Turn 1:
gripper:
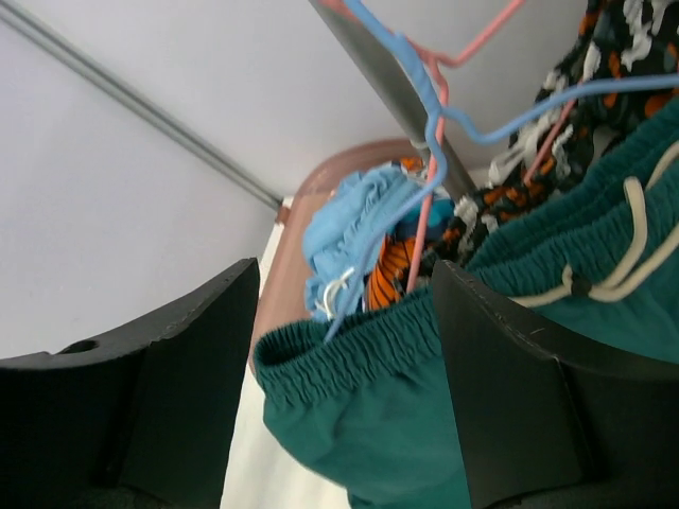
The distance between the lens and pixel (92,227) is 70 cm.
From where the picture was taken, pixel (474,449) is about 10 cm away.
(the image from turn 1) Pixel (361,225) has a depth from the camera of 45 cm.
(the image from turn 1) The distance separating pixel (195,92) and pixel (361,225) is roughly 35 cm.
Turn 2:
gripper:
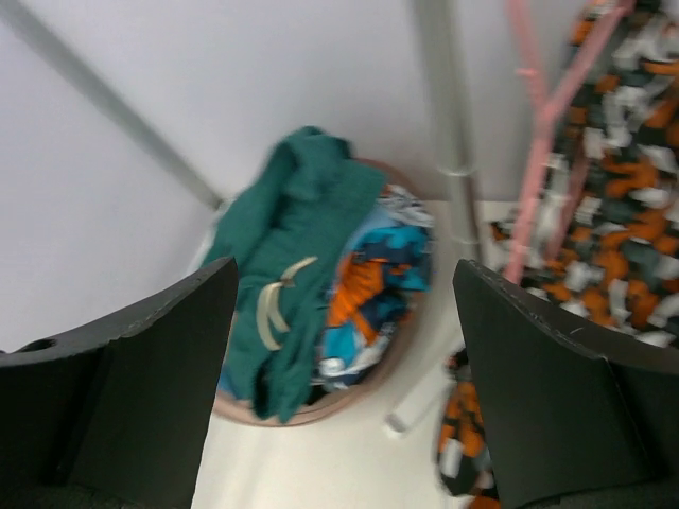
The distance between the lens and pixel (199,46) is 50 cm.
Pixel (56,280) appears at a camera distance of 65 cm.
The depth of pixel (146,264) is 79 cm.
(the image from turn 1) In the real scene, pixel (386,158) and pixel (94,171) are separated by 50 cm, point to point.
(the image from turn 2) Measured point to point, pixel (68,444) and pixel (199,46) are 54 cm apart.
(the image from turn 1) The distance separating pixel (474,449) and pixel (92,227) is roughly 76 cm.
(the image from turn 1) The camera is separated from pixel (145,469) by 7 cm.
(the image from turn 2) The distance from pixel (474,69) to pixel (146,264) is 68 cm.
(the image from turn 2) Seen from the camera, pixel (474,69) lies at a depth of 43 cm.
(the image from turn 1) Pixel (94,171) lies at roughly 71 cm from the camera.
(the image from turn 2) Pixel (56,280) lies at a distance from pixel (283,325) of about 42 cm.
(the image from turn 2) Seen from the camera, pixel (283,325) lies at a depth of 49 cm.
